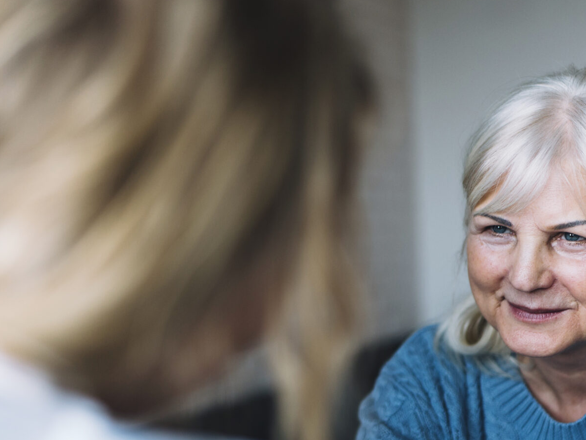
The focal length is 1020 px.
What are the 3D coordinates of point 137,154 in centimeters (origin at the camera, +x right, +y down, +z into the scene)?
(-7, -3, 49)

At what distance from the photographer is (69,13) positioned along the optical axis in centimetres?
50

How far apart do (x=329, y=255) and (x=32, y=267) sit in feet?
0.61

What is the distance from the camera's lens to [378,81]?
72 centimetres

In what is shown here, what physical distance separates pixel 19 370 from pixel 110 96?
14cm

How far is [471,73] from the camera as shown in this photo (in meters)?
4.27

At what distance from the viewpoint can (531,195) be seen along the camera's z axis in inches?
52.2

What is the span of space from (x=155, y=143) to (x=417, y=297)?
399 cm

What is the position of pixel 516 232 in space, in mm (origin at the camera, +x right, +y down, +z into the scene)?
(293, 17, 1350)

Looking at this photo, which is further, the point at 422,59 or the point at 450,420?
the point at 422,59

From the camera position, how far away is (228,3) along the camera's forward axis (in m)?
0.52

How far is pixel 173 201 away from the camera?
1.63 ft

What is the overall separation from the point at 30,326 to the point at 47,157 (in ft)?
0.26

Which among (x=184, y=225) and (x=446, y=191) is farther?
(x=446, y=191)

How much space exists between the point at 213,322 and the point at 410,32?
13.1 feet

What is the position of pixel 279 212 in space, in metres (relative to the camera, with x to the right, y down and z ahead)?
(-0.01, 0.00, 0.55)

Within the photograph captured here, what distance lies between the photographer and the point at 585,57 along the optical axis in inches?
158

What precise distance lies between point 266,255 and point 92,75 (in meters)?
0.13

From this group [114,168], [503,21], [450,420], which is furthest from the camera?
[503,21]

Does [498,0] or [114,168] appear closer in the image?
[114,168]

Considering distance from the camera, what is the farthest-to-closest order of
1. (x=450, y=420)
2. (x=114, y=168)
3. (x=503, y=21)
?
1. (x=503, y=21)
2. (x=450, y=420)
3. (x=114, y=168)

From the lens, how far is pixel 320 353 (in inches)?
26.0

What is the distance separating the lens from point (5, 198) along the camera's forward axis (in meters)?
0.49
